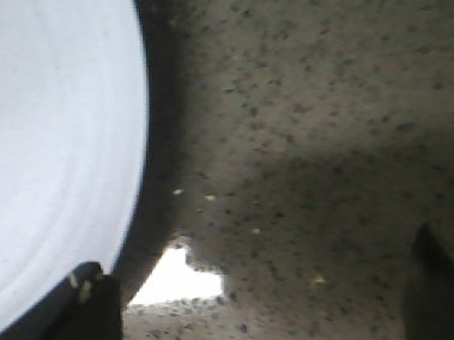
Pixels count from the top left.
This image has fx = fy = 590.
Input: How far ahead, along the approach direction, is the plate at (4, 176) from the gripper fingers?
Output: Roughly 8.8 centimetres.
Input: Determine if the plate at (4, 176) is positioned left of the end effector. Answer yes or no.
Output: Yes.
